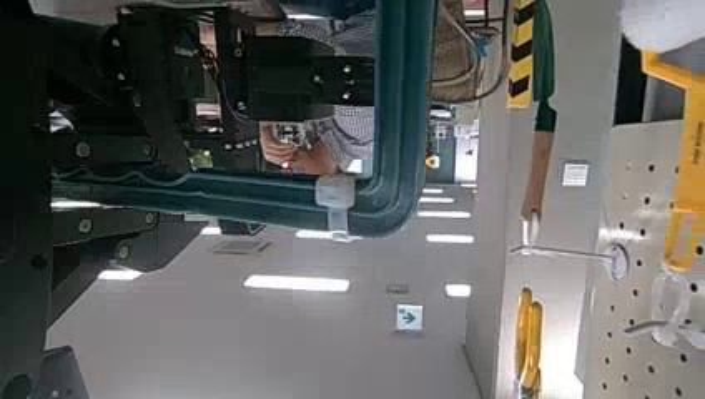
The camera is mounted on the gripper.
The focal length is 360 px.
**Question:** Which of the surface at [321, 246] and the surface at [406, 320] is at the front, depth-wise? Tell me briefly.
**Answer:** It's the surface at [406, 320].

**Question:** Which of the surface at [165, 381] and the surface at [458, 308] is at the front, depth-wise? Tell me briefly.
**Answer:** It's the surface at [165, 381].

**Question:** Which of the surface at [444, 39] and the surface at [521, 178] is at the front, depth-wise? Tell me briefly.
**Answer:** It's the surface at [444, 39].

